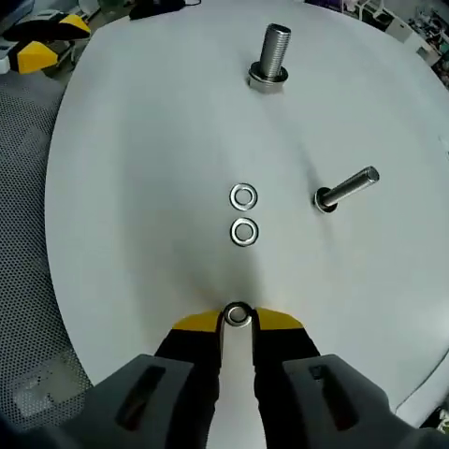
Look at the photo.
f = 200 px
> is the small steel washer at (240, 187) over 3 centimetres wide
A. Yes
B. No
B.
